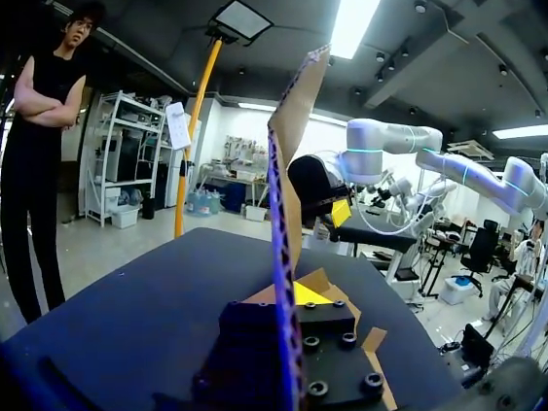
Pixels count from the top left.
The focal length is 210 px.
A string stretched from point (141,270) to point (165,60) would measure 408 cm.
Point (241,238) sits 73 cm from the camera.
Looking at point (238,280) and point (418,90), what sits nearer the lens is point (238,280).
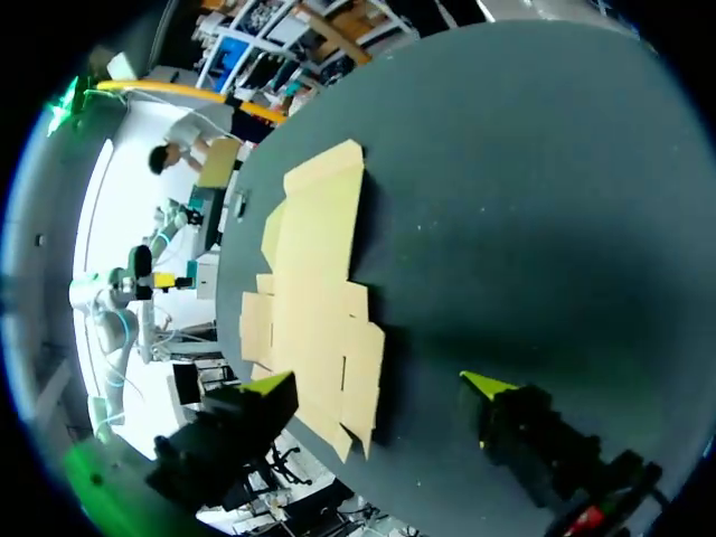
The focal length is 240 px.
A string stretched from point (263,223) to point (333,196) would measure 25 cm.
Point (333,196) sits 29 cm from the camera.
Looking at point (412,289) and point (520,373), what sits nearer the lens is point (520,373).
